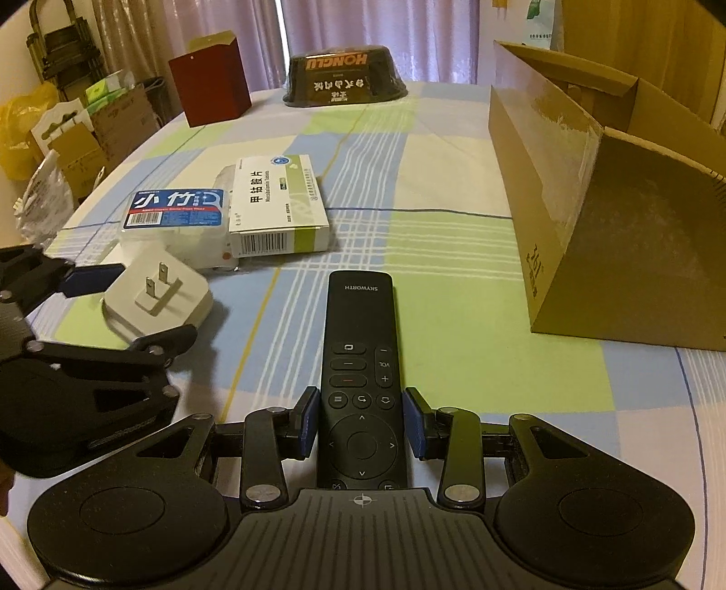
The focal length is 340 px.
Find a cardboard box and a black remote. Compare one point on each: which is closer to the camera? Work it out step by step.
Cardboard box: at (210, 81), depth: about 41.9 cm
Black remote: at (361, 449), depth: about 12.6 cm
Compare the depths: 12.6 < 41.9
Closer: black remote
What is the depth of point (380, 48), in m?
0.42
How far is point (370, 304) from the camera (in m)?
0.18
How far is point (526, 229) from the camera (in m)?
0.21
